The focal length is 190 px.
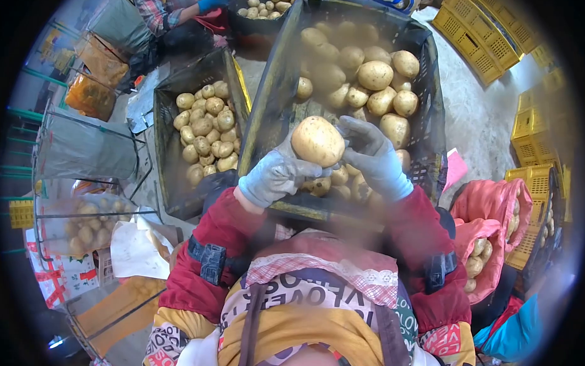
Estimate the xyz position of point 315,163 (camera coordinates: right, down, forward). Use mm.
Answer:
(33, -28, 281)

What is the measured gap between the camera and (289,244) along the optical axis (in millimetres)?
346

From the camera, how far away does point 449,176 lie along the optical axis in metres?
0.641

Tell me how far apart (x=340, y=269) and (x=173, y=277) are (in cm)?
27.3

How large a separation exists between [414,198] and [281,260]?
229 millimetres

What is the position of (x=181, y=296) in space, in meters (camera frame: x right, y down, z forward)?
(-0.153, 0.154, 0.201)

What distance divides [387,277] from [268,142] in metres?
0.368

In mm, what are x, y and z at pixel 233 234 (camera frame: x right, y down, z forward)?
(-96, 83, 295)

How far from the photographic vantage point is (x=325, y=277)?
24.5 cm

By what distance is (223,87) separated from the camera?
0.726 meters

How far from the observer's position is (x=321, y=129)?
26.8 centimetres

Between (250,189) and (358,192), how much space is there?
0.962 ft

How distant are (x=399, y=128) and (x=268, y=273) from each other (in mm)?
428

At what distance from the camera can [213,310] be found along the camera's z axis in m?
0.214

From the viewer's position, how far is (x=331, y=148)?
0.270 m

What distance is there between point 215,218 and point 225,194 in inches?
1.68

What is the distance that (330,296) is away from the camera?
0.215 metres

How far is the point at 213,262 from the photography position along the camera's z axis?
0.850 feet
